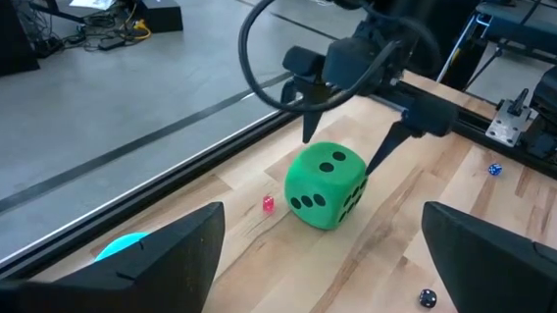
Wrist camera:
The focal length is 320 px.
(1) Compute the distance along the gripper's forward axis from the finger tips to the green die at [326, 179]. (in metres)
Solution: Around 0.229 metres to go.
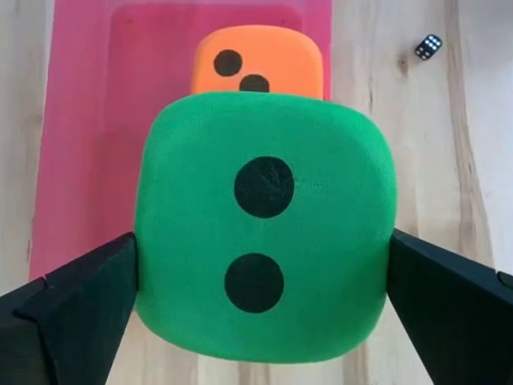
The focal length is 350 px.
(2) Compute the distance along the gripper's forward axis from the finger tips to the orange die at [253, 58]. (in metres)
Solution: Around 0.126 metres to go.
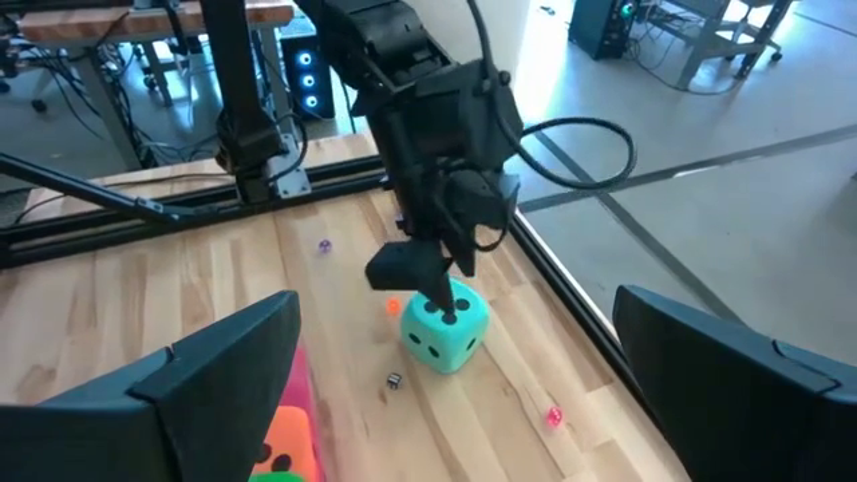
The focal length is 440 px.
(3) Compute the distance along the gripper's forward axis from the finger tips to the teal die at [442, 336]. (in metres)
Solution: Around 0.315 metres to go.
